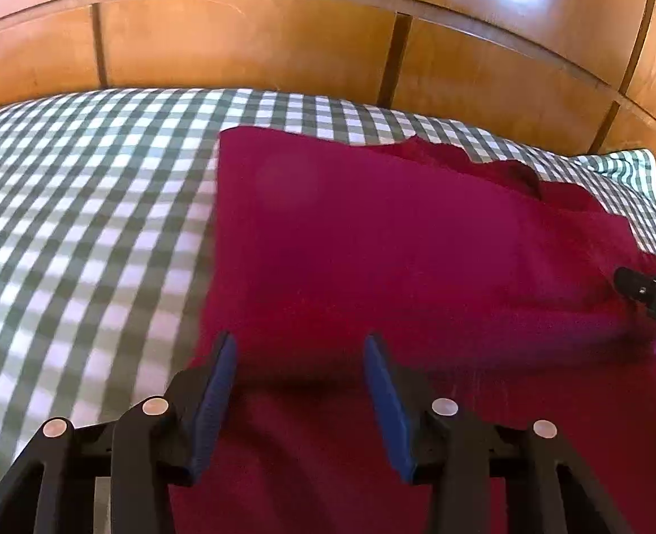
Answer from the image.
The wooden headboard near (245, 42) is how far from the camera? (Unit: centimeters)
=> Seen from the camera, the wooden headboard near (245, 42) lies at a depth of 38.7 cm.
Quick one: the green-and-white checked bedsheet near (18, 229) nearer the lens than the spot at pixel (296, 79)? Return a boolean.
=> true
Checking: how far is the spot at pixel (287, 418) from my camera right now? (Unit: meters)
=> The spot at pixel (287, 418) has a depth from the camera of 0.147 m.
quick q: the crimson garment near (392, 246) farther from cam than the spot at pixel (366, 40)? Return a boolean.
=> false
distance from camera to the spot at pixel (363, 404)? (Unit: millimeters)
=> Relative to the camera, the spot at pixel (363, 404) sits at a depth of 156 mm.
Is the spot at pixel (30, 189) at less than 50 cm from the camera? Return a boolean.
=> true
